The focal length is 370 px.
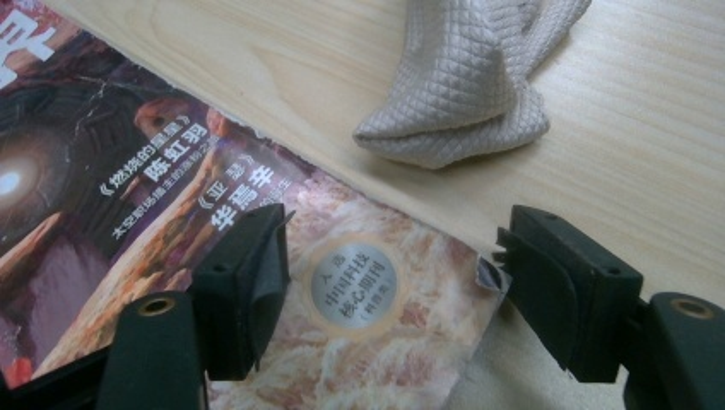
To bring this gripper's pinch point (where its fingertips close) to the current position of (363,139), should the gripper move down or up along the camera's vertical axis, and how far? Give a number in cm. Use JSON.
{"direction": "up", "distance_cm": 2.8}

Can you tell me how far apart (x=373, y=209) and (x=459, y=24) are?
0.058 metres

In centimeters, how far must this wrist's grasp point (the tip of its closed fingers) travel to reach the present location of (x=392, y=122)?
3.3

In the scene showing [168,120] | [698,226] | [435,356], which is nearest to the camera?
[435,356]

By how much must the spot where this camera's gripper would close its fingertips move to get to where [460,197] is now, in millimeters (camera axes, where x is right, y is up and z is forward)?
(24, 9, 12)

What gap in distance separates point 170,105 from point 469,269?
0.414 ft

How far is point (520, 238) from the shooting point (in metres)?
0.085

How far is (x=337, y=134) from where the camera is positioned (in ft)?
0.448

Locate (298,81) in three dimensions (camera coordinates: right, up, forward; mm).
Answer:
(-25, 49, 147)

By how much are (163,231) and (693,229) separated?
166mm

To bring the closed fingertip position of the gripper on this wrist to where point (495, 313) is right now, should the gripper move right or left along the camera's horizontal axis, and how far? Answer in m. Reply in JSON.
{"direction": "right", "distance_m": 0.028}

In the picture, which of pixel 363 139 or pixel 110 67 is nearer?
pixel 363 139

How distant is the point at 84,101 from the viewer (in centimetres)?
14.9

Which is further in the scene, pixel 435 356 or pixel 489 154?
pixel 489 154

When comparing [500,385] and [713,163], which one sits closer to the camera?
[500,385]

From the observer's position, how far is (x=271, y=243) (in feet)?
0.265

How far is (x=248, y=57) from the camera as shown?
6.10 inches

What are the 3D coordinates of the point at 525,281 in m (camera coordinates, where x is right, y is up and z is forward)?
(0.036, -0.017, 0.082)

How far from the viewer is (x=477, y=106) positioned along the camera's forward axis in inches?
4.30

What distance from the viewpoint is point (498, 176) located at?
128 mm

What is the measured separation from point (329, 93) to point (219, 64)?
0.050 meters

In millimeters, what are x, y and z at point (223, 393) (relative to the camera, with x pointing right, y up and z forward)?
(-35, -48, 93)

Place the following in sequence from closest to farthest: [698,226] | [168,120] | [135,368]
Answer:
[135,368] → [698,226] → [168,120]

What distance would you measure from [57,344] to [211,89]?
99mm

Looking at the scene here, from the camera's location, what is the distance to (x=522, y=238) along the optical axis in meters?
0.085

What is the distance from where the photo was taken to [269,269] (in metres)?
0.078

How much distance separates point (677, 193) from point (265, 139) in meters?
0.140
